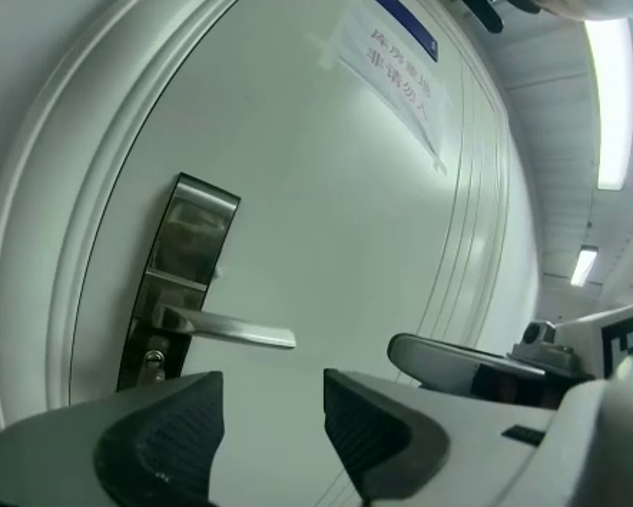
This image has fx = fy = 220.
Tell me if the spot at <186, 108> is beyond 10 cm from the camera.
Yes.

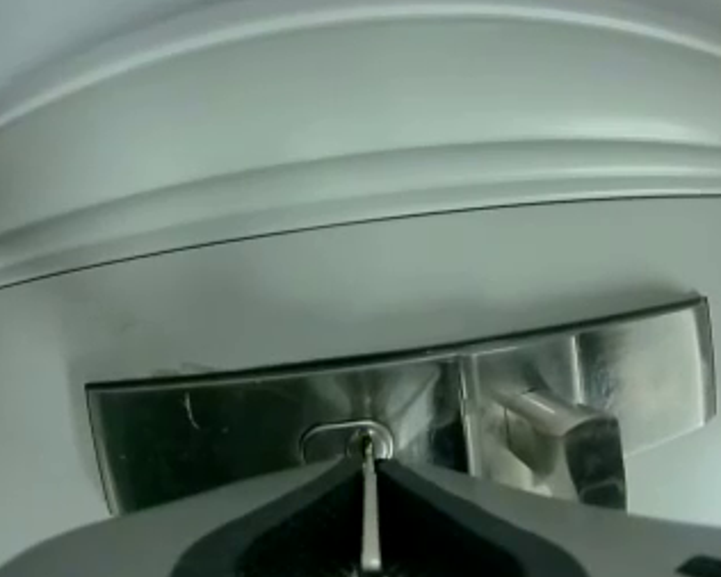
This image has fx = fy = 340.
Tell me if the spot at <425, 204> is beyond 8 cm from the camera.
Yes.

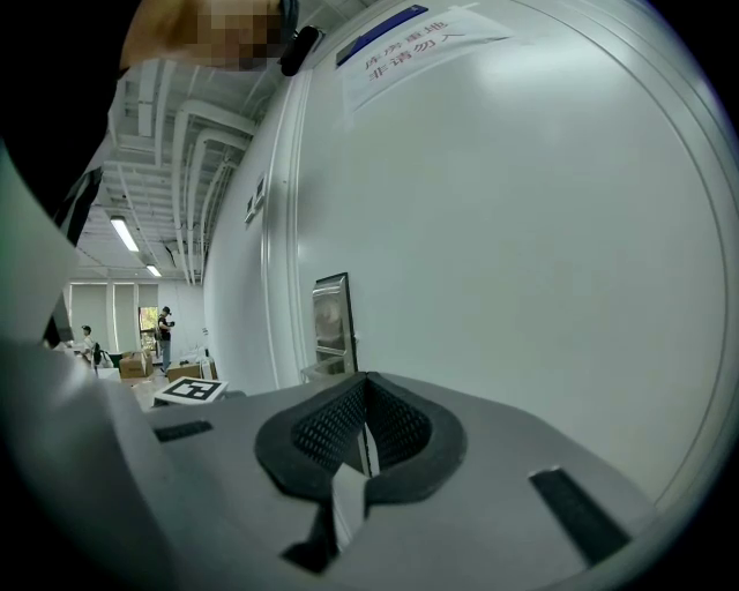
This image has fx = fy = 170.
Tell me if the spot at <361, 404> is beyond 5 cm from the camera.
Yes.

